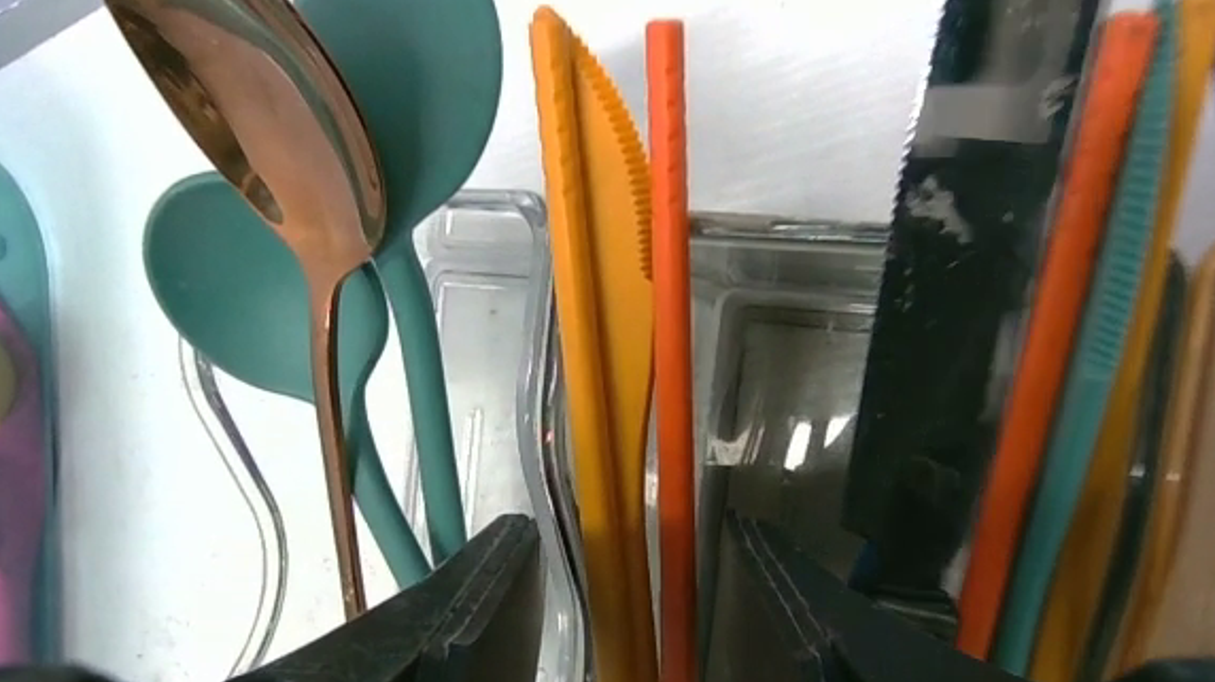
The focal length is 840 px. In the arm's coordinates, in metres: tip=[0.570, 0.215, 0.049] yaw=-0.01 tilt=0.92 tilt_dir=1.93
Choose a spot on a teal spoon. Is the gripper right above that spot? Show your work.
Teal spoon: pixel (236, 302)
Spot straight below the gripper: (618, 523)
Gap right in the image ≈ -0.062 m
Gap up in the image ≈ 0.039 m
Image right, in the arm's axes = (cos(yaw), sin(yaw)) = (cos(-0.01), sin(-0.01)) = (1.000, -0.010)
Image up, in the arm's axes = (-sin(yaw), cos(yaw)) = (0.010, 1.000)
Move = gap right · image right + gap up · image up = -0.062 · (1.000, -0.010) + 0.039 · (0.010, 1.000) = (-0.062, 0.040) m
New position = tip + move = (0.570, 0.215) + (-0.062, 0.040) = (0.508, 0.255) m
Distance to move = √((-0.062)² + 0.040²) = 0.074 m
Lined up (within 0.02 m)? 0.074 ≥ 0.02, so no
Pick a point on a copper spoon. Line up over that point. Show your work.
Copper spoon: pixel (249, 81)
Spot straight below the gripper: (618, 523)
Gap right in the image ≈ -0.025 m
Gap up in the image ≈ 0.064 m
Image right, in the arm's axes = (cos(yaw), sin(yaw)) = (cos(-0.01), sin(-0.01)) = (1.000, -0.010)
Image up, in the arm's axes = (-sin(yaw), cos(yaw)) = (0.010, 1.000)
Move = gap right · image right + gap up · image up = -0.025 · (1.000, -0.010) + 0.064 · (0.010, 1.000) = (-0.024, 0.064) m
New position = tip + move = (0.570, 0.215) + (-0.024, 0.064) = (0.546, 0.279) m
Distance to move = √((-0.024)² + 0.064²) = 0.068 m
Lined up before the move (within 0.02 m)? 0.068 ≥ 0.02, so no
